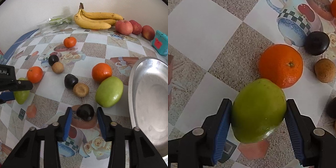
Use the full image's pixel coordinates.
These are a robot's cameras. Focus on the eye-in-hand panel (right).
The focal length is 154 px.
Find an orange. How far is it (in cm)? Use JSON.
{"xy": [280, 65], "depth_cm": 12.0}
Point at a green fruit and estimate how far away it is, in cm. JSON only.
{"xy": [259, 111], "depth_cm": 9.5}
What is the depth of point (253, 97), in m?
0.10
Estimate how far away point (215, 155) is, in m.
0.07
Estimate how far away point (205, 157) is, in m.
0.06
